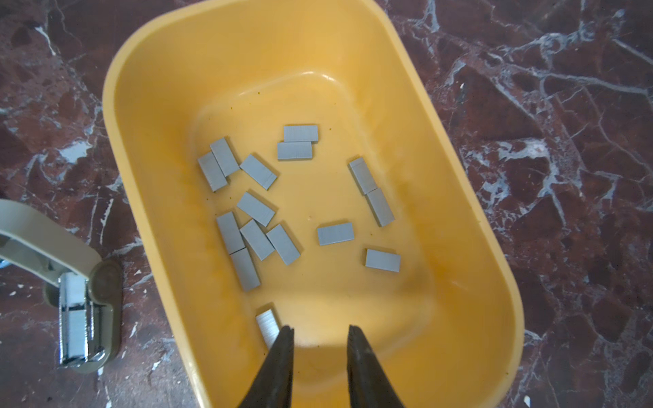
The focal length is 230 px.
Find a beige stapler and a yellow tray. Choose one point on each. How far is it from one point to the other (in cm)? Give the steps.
Beige stapler: at (76, 310), depth ≈ 14.5 cm
Yellow tray: at (116, 141), depth ≈ 11.4 cm
Offset across the image ≈ 10.7 cm
Depth offset = 14.5 - 11.4 = 3.1 cm
Straight-line distance = √(offset across the image² + depth offset²) = √(10.7² + 3.1²) = 11.1 cm
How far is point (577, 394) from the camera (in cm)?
18.6
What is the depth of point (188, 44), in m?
0.139
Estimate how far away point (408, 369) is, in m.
0.157
